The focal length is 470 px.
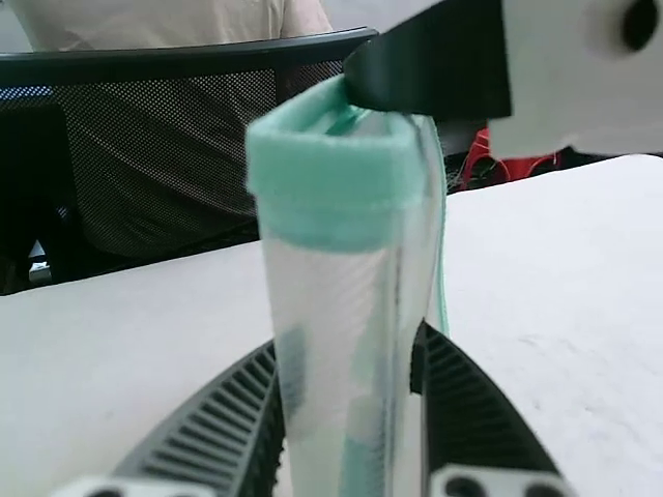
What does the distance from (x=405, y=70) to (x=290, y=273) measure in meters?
0.047

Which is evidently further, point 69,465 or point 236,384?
point 69,465

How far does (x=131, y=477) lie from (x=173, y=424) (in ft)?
0.045

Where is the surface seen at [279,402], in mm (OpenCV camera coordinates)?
(-13, 37, 109)

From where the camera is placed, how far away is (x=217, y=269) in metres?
0.442

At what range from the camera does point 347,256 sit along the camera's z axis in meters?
0.089

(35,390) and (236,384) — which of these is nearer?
(236,384)

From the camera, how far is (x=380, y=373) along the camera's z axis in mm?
106

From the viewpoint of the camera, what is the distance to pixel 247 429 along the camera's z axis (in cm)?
9.3

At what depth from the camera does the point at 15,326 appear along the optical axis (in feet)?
1.334

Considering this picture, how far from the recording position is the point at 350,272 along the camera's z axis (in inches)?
3.60

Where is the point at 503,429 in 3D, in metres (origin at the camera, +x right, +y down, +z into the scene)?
(0.033, 0.036, 0.091)

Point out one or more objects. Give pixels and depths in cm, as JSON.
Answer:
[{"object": "pouch", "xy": [332, 280], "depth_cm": 9.2}]

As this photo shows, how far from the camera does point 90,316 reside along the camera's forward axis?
1.330 ft

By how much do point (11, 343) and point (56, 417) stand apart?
0.117m

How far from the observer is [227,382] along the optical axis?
106 millimetres

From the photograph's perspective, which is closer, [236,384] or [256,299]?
[236,384]

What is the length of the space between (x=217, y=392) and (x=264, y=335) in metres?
0.255
